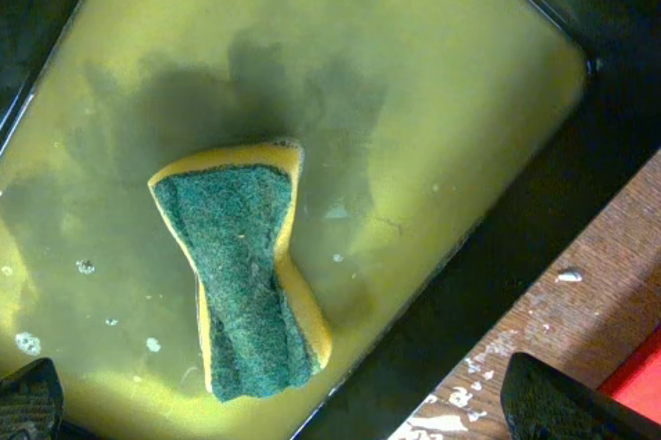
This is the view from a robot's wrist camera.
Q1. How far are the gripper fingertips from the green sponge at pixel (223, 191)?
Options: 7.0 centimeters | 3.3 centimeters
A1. 7.0 centimeters

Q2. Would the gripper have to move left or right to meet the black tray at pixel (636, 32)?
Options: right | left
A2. right

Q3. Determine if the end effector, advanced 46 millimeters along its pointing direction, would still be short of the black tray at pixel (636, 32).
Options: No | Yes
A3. Yes

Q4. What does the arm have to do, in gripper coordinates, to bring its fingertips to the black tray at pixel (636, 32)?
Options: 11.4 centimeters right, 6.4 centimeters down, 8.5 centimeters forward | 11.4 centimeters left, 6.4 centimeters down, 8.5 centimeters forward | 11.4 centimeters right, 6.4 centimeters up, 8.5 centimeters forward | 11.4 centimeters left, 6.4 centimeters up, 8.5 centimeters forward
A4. 11.4 centimeters right, 6.4 centimeters up, 8.5 centimeters forward

